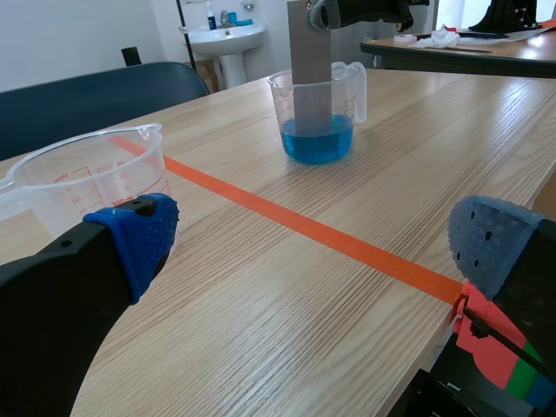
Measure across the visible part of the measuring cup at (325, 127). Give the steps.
Physical size ≈ 8.2 cm
Opposite edges: (318, 84), (331, 161)
Size in pixels = sqrt((331 - 318)^2 + (161 - 84)^2) = 78 px
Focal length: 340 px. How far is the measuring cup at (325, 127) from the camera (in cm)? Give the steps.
Distance from the camera = focal length * physical size / size in pixels = 340 * 8.2 / 78 = 35.7 cm
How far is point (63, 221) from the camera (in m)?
0.195
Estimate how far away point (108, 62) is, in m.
2.016
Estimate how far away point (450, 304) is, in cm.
19.3
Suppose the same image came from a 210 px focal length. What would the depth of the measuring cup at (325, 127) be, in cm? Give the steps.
Distance from the camera = focal length * physical size / size in pixels = 210 * 8.2 / 78 = 22.1 cm
